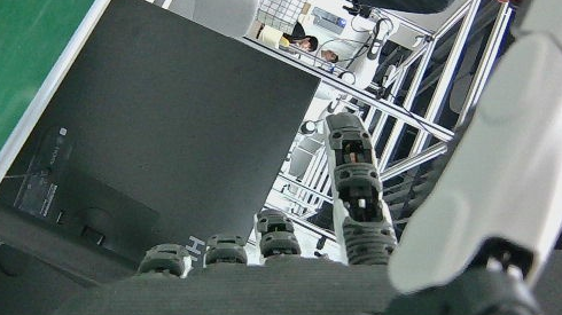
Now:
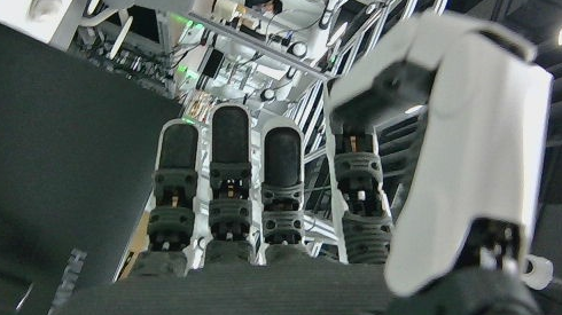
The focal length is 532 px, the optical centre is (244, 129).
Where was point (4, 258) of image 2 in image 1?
[114, 244]
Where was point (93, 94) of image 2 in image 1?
[223, 67]
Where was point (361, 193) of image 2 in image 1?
moved
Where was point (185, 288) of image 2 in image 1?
on the gripper
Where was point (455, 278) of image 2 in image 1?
on the gripper
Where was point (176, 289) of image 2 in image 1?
on the gripper
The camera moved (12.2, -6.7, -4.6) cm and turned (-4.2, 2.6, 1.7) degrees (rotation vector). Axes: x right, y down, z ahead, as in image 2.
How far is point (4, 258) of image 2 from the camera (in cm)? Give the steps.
In image 1: (114, 244)
Lens distortion: small
Without the rotation = (114, 244) rotated by (4.2, -2.6, -1.7) degrees = (93, 209)
Shift in x = 93 - 4 = 89 px
Pixels from centre = 93 - 244 = -151 px
Depth = (focal length · move right - pixels from centre · move ahead) / shift = (532 · 12.2 - (-151) · (-4.6)) / 89 = (6490.4 - 694.6) / 89 = 5795.8 / 89 = 65.1 cm
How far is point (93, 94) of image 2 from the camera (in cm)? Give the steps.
In image 1: (223, 67)
Lens distortion: small
Without the rotation = (223, 67) rotated by (4.2, -2.6, -1.7) degrees = (196, 28)
Shift in x = 196 - 93 = 103 px
Pixels from centre = 196 - 244 = -48 px
Depth = (focal length · move right - pixels from centre · move ahead) / shift = (532 · 12.2 - (-48) · (-4.6)) / 103 = (6490.4 - 220.8) / 103 = 6269.6 / 103 = 60.9 cm
